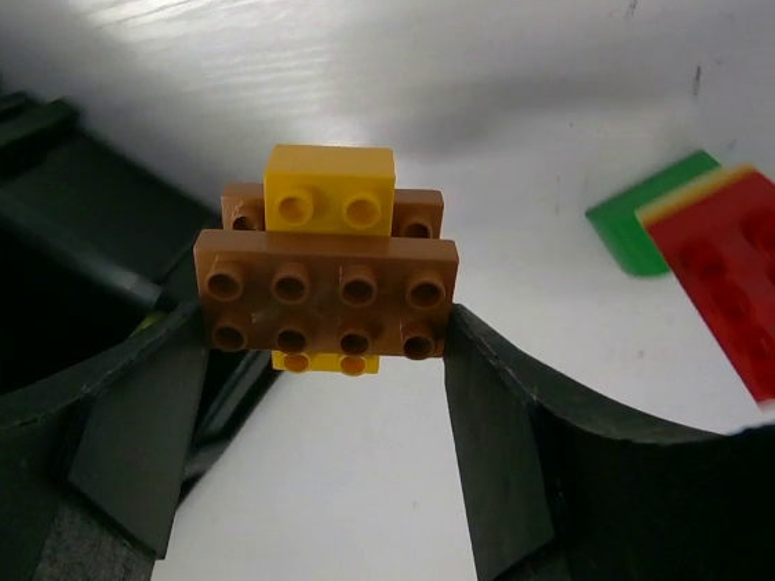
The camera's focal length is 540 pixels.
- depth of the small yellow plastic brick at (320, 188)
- 12.8 centimetres.
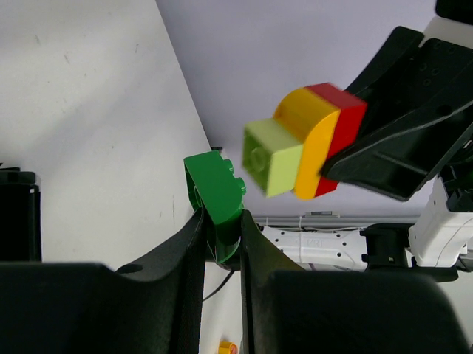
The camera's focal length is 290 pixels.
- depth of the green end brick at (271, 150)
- 14.4 centimetres.
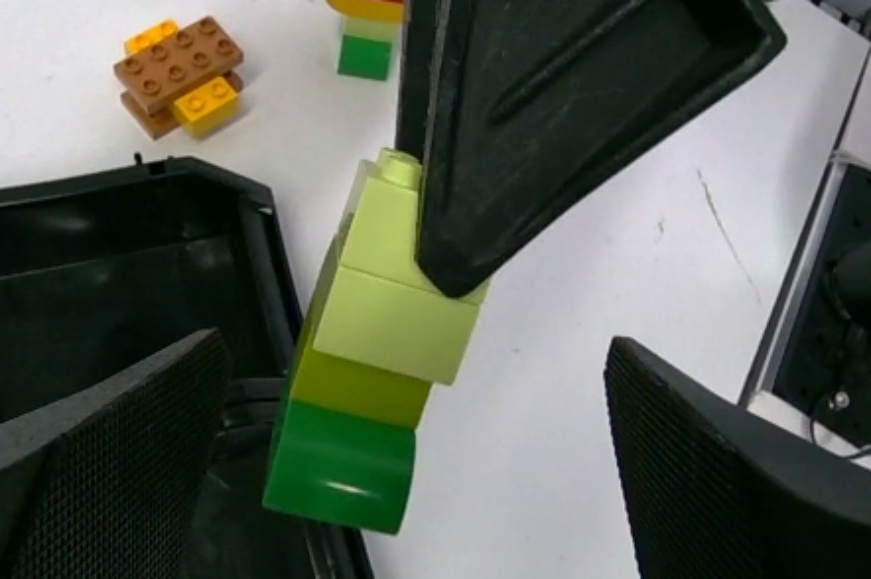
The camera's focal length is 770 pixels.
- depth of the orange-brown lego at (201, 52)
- 42.9 centimetres.
